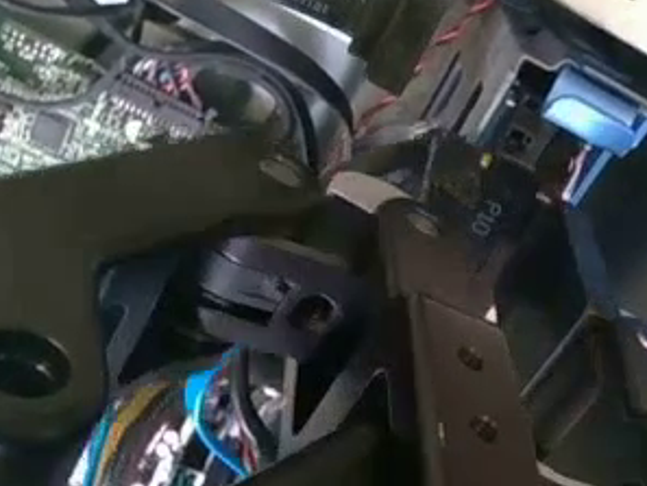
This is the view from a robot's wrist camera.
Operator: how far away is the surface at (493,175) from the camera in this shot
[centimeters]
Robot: The camera is 14.9 cm from the surface at (493,175).
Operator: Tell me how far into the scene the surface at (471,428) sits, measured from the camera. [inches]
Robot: 3.2 in from the camera.
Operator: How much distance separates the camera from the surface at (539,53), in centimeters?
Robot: Somewhere near 14.5 cm.
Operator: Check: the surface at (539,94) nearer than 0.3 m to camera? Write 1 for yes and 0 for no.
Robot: 1
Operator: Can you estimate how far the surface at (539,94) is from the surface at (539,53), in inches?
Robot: Roughly 0.3 in in a straight line.
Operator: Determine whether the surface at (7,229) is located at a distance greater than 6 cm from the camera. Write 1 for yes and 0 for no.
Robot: 1
